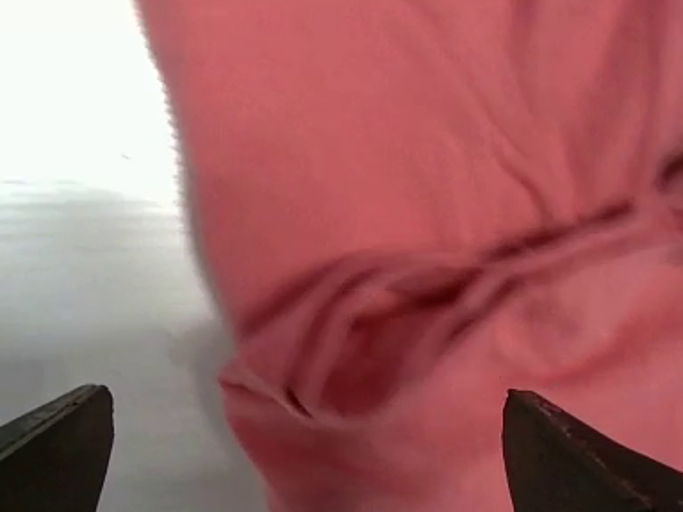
(1) How far do you reckon the point at x=327, y=68 is from the point at x=571, y=272? Measure in centimetres.
Solution: around 9.5 centimetres
(2) How far does the camera sit from the point at x=327, y=68? Measure in centimetres.
Solution: around 21.2 centimetres
(3) what is distance of the point at x=362, y=195 to the camera
Measure in centimetres.
Solution: around 21.2 centimetres
(4) Which is farther out, the point at x=412, y=393 or the point at x=673, y=74?
Solution: the point at x=673, y=74
(5) Depth to the point at x=539, y=247, please. Measure in centimetres.
Solution: around 21.7 centimetres
